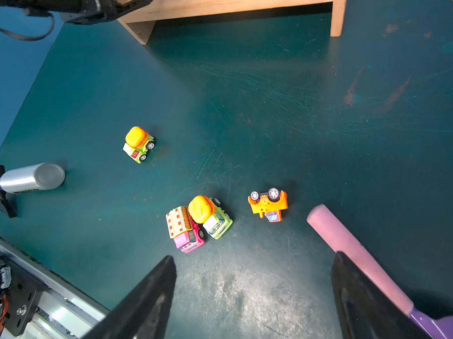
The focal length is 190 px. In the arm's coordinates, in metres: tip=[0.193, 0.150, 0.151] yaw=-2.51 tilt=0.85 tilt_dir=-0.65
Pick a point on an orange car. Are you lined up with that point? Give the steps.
Orange car: pixel (268, 202)
Going straight down, the gripper lands at: (284, 242)
Offset right in the image: about -0.011 m
Offset up in the image: about 0.040 m
Image right, in the arm's axes = (cos(yaw), sin(yaw)) = (cos(-2.51), sin(-2.51)) = (-0.807, -0.590)
Image up, in the arm's axes = (-sin(yaw), cos(yaw)) = (0.590, -0.807)
Move = offset right * image right + offset up * image up = -0.011 * (-0.807, -0.590) + 0.040 * (0.590, -0.807) = (0.032, -0.026) m
Goal = tip + move = (0.193, 0.150) + (0.032, -0.026) = (0.225, 0.124) m
Length of the move = sqrt(0.032^2 + (-0.026)^2) = 0.041 m
Lined up (within 0.02 m)? 0.041 >= 0.02, so no
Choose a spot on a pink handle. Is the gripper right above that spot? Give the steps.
Pink handle: pixel (323, 221)
Going straight down, the gripper lands at: (284, 242)
Offset right in the image: about 0.045 m
Offset up in the image: about 0.021 m
Image right, in the arm's axes = (cos(yaw), sin(yaw)) = (cos(-2.51), sin(-2.51)) = (-0.807, -0.590)
Image up, in the arm's axes = (-sin(yaw), cos(yaw)) = (0.590, -0.807)
Move = offset right * image right + offset up * image up = 0.045 * (-0.807, -0.590) + 0.021 * (0.590, -0.807) = (-0.024, -0.043) m
Goal = tip + move = (0.193, 0.150) + (-0.024, -0.043) = (0.169, 0.107) m
Length of the move = sqrt((-0.024)^2 + (-0.043)^2) = 0.049 m
Lined up (within 0.02 m)? 0.049 >= 0.02, so no
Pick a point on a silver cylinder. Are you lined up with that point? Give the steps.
Silver cylinder: pixel (40, 177)
Going straight down, the gripper lands at: (284, 242)
Offset right in the image: about -0.422 m
Offset up in the image: about 0.097 m
Image right, in the arm's axes = (cos(yaw), sin(yaw)) = (cos(-2.51), sin(-2.51)) = (-0.807, -0.590)
Image up, in the arm's axes = (-sin(yaw), cos(yaw)) = (0.590, -0.807)
Move = offset right * image right + offset up * image up = -0.422 * (-0.807, -0.590) + 0.097 * (0.590, -0.807) = (0.398, 0.171) m
Goal = tip + move = (0.193, 0.150) + (0.398, 0.171) = (0.591, 0.321) m
Length of the move = sqrt(0.398^2 + 0.171^2) = 0.433 m
Lined up (within 0.02 m)? 0.433 >= 0.02, so no
